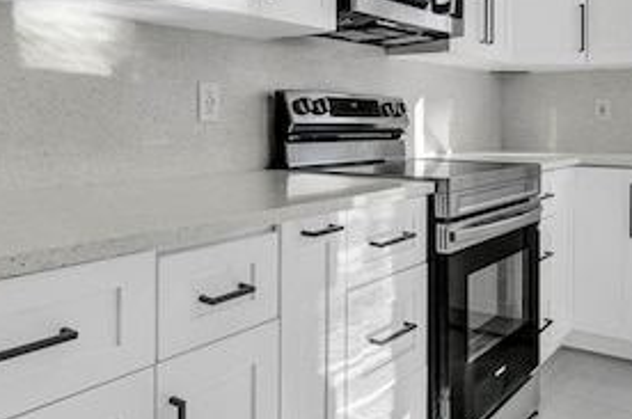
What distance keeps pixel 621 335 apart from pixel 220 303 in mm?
2465

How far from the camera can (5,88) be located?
4.98ft

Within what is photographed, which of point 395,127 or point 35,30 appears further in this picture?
point 395,127

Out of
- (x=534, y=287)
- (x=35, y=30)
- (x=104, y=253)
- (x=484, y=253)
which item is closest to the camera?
(x=104, y=253)

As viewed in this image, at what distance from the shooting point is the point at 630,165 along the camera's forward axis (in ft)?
9.83

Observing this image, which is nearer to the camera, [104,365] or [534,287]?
[104,365]

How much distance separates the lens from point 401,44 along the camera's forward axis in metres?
2.56

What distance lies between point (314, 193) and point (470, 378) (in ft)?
2.84

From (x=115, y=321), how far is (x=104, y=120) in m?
0.80

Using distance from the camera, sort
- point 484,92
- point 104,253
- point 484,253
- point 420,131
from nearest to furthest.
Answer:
point 104,253, point 484,253, point 420,131, point 484,92

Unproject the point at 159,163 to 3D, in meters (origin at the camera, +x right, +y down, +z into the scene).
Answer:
(-0.43, -0.13, 1.88)

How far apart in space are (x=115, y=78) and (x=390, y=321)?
0.95 m

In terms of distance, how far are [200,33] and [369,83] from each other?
93 cm

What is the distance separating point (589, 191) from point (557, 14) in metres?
0.89

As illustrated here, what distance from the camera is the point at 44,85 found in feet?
5.22

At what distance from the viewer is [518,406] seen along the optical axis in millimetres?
2462

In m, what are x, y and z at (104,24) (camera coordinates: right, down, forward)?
(-0.54, -0.48, 1.71)

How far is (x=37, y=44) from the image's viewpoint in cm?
157

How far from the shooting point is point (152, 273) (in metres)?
1.13

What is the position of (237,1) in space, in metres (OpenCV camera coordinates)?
(-0.20, -0.52, 1.64)

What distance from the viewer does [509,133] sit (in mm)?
3860

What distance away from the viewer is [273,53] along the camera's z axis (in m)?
2.22

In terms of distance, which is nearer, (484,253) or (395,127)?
(484,253)
